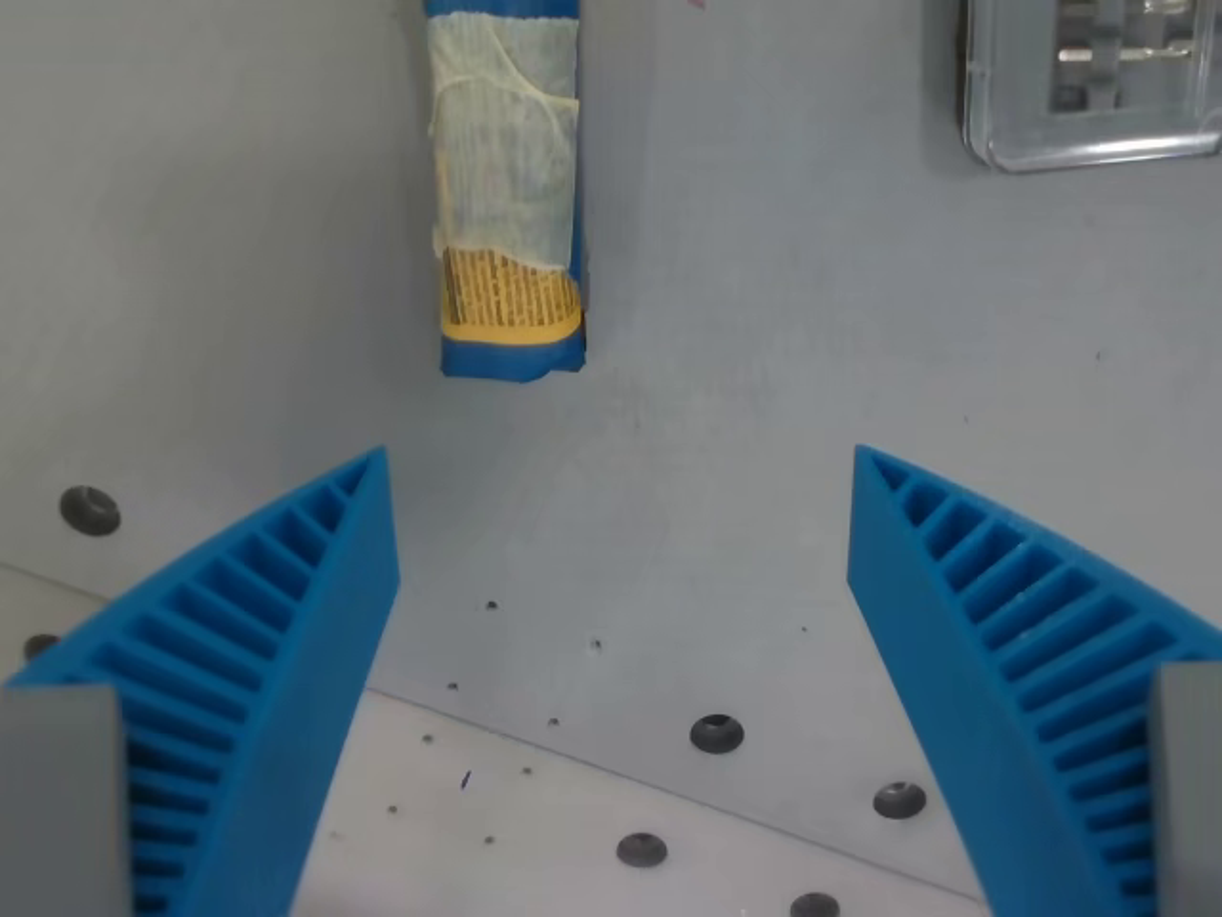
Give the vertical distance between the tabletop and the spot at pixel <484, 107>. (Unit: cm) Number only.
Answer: 3.0
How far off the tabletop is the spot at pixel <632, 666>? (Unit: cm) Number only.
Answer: 0.0
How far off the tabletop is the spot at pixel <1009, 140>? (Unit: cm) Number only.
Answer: 2.0
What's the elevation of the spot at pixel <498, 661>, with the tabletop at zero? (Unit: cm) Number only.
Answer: 0.0
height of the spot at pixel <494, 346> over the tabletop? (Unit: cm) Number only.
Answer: 2.3
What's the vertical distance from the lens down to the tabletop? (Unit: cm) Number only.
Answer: 29.4
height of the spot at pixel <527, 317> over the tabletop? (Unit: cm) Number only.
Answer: 2.6
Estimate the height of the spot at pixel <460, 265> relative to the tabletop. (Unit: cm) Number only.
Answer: 2.1
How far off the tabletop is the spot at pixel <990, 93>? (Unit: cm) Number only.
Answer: 1.9
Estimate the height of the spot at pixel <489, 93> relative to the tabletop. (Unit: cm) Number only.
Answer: 3.0
